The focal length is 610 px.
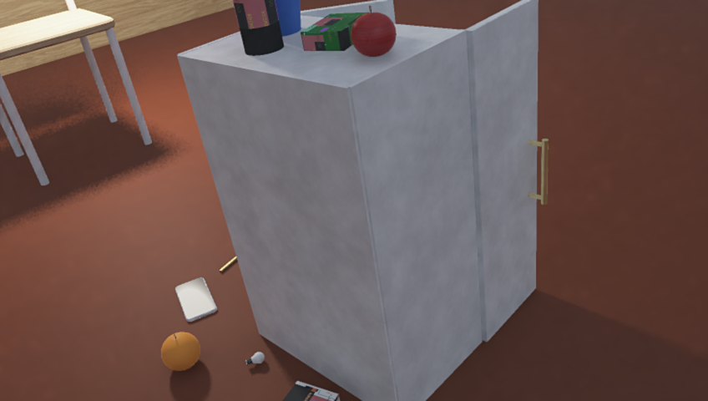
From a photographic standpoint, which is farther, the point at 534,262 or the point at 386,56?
the point at 534,262

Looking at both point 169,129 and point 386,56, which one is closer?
point 386,56

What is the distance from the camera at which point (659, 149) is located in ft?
5.52

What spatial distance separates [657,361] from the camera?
3.445 feet

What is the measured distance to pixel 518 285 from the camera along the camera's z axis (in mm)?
1186

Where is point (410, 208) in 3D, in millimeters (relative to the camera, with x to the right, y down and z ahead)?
(81, 11, 868)

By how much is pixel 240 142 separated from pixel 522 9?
1.582ft

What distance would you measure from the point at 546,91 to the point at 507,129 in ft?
4.14

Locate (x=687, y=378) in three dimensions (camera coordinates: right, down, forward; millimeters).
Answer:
(556, 297, 1010)

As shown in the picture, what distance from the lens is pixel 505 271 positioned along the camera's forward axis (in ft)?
3.69

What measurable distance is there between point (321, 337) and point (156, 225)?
844 millimetres

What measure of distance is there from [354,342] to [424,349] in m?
0.12

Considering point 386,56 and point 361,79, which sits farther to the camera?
point 386,56

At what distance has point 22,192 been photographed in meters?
2.05

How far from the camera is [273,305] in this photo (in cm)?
114.6

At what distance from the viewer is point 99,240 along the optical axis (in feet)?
5.56

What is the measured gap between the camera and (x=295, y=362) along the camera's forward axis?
117.4 centimetres

